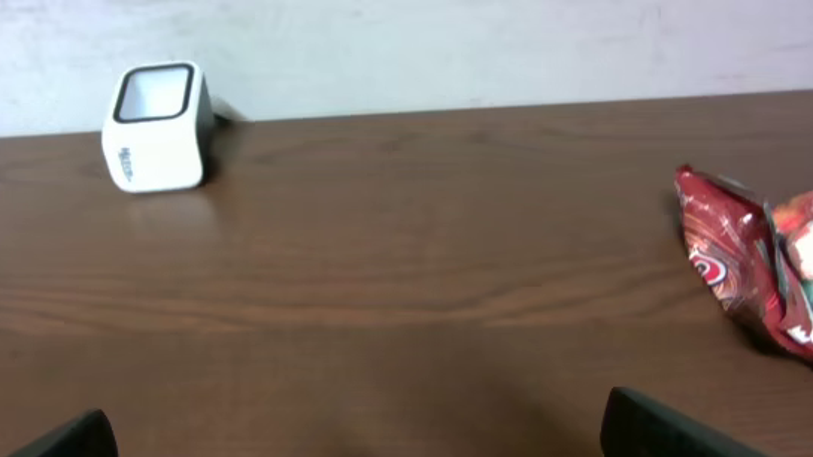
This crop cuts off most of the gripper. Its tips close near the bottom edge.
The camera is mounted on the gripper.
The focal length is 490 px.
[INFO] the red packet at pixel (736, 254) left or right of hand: Right
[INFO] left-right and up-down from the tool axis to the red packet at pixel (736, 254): Right by 0.25 m, then down by 0.05 m
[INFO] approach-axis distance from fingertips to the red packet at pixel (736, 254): 0.21 m
